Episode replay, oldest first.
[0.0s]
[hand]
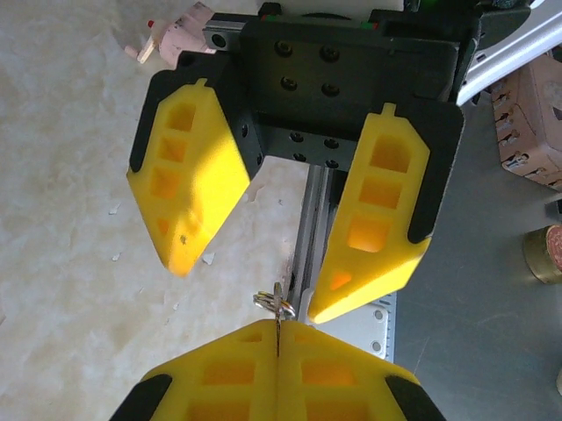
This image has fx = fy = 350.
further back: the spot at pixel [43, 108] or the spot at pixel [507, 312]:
the spot at pixel [507, 312]
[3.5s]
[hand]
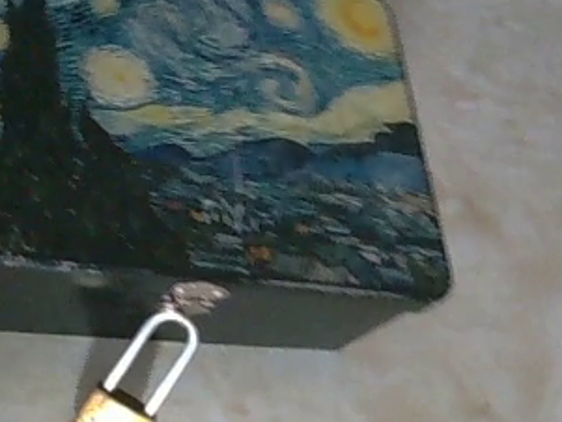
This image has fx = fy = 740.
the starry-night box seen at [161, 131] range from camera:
0.305 metres
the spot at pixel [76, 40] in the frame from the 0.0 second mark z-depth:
0.426 metres
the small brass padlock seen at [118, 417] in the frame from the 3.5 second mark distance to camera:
0.306 metres
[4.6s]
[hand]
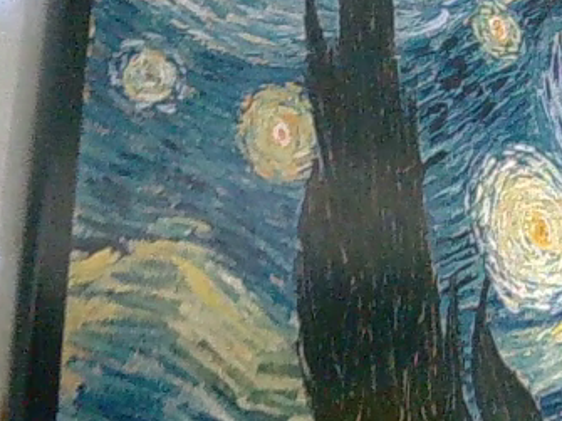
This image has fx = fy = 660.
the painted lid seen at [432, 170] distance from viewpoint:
0.112 metres
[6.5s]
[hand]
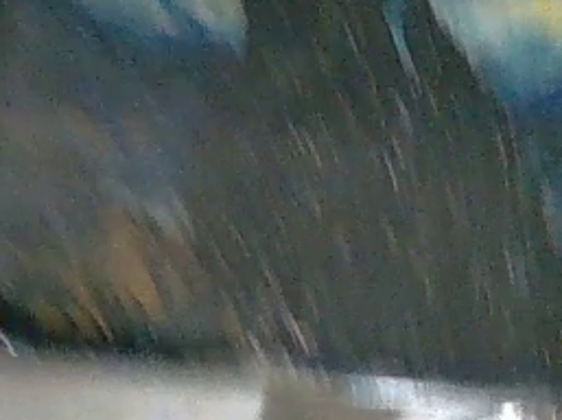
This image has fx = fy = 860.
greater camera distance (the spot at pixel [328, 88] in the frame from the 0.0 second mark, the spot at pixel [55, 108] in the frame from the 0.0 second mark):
the spot at pixel [55, 108] in the frame from the 0.0 second mark
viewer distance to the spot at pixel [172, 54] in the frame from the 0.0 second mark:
0.429 metres
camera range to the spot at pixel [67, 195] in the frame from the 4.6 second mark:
0.084 metres
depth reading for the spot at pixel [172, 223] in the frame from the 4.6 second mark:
0.089 metres
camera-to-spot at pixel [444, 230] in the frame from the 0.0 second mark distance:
0.539 metres
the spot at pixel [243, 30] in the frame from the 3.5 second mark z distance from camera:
0.354 metres
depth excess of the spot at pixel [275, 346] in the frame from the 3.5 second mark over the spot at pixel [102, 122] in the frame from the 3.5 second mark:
0.089 metres
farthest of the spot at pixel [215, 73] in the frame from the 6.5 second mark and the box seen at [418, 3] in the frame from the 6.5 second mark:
the box seen at [418, 3] in the frame from the 6.5 second mark
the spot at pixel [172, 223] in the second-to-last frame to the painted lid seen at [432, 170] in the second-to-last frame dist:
0.047 metres
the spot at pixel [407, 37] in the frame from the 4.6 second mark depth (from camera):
0.115 metres
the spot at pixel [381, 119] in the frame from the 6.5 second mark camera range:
0.145 metres
